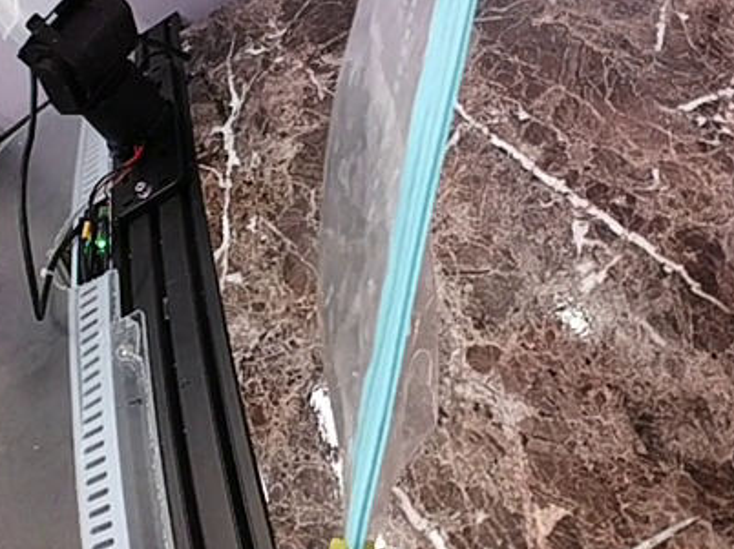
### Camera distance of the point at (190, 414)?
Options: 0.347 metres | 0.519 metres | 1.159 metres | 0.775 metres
0.347 metres

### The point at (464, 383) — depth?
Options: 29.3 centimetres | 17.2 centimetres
29.3 centimetres

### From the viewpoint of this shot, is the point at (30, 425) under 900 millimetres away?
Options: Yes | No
Yes

